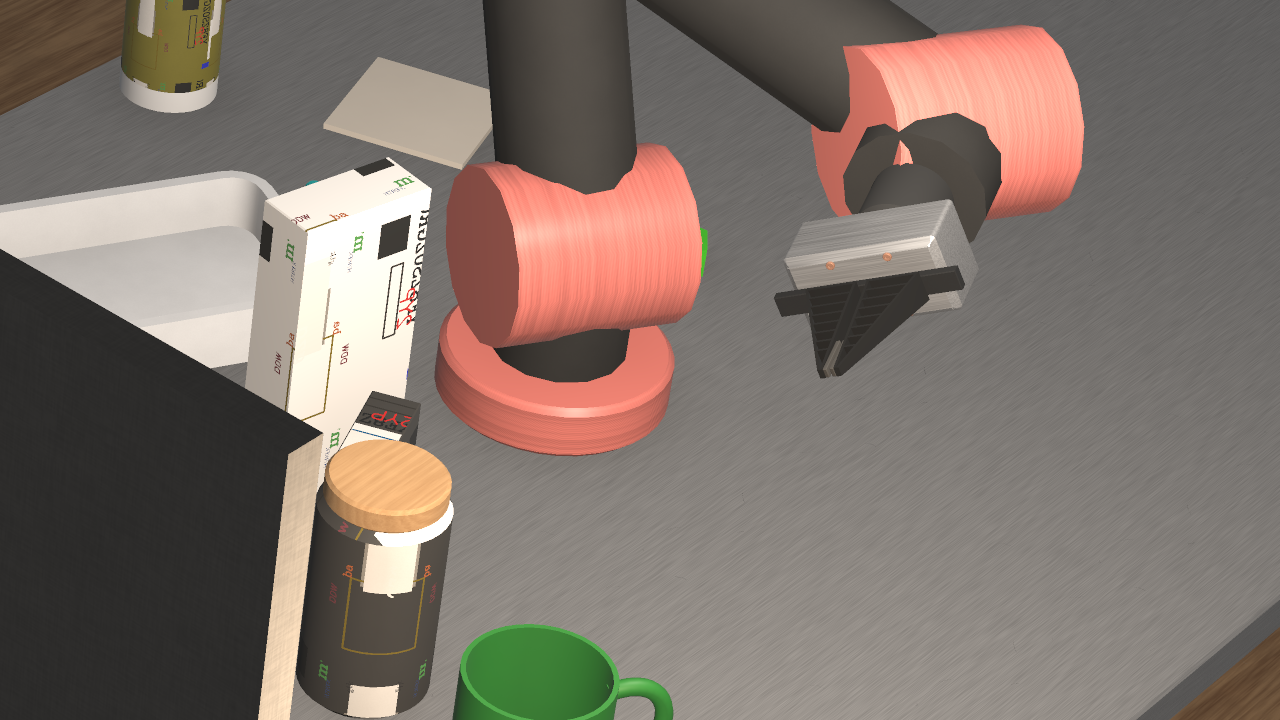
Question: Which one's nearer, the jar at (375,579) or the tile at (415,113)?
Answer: The jar is closer to the camera.

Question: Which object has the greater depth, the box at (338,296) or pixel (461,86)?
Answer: Pixel (461,86) lies farther out.

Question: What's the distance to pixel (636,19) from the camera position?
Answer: It's about 3.21 metres away.

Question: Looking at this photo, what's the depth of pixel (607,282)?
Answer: Estimated at 2.73 metres.

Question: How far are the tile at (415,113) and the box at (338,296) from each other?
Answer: ~0.45 metres

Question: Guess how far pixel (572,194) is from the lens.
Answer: Approximately 2.72 metres.

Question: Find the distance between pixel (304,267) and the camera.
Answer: The camera is 2.60 metres from pixel (304,267).

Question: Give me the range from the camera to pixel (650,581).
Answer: 2.69 metres, roughly.

